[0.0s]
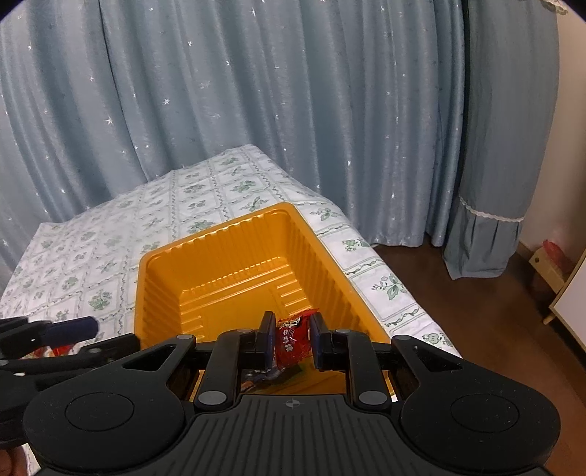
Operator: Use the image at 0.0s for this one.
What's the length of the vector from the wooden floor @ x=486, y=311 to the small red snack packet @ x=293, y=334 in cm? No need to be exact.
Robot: 134
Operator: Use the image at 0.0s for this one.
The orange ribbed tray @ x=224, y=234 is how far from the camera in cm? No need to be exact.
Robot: 35
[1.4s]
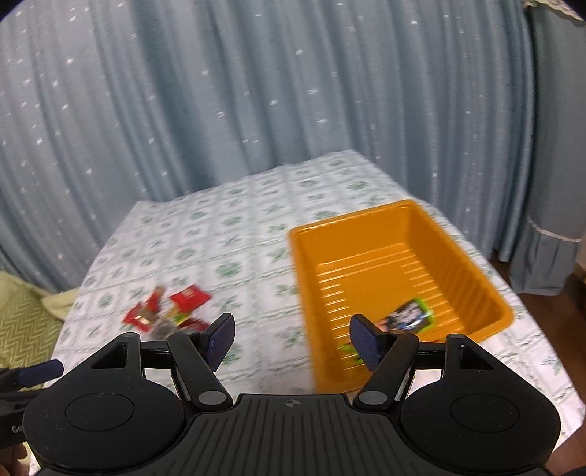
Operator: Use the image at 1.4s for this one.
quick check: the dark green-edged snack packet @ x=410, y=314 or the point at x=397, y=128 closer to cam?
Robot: dark green-edged snack packet @ x=410, y=314
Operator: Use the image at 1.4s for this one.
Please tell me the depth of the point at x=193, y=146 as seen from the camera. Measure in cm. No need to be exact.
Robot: 86
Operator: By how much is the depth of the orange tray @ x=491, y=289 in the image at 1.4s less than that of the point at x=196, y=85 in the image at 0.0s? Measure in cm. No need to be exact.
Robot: 39
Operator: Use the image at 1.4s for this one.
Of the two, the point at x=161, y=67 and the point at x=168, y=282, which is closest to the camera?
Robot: point at x=168, y=282
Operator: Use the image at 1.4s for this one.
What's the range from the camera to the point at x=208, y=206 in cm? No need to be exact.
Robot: 74
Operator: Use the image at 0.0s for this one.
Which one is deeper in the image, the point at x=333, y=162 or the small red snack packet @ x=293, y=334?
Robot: point at x=333, y=162
